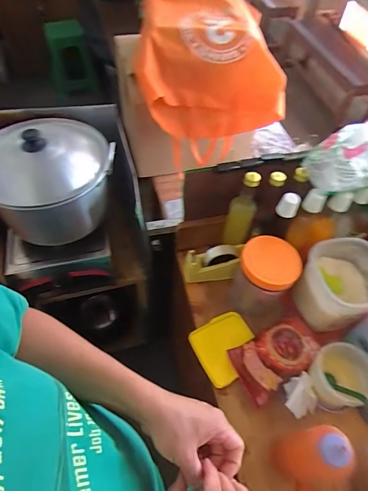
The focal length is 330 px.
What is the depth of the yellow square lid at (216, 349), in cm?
75.8
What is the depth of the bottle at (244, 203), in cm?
77.3
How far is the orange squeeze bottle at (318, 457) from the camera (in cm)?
54.6
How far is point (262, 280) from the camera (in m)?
0.707
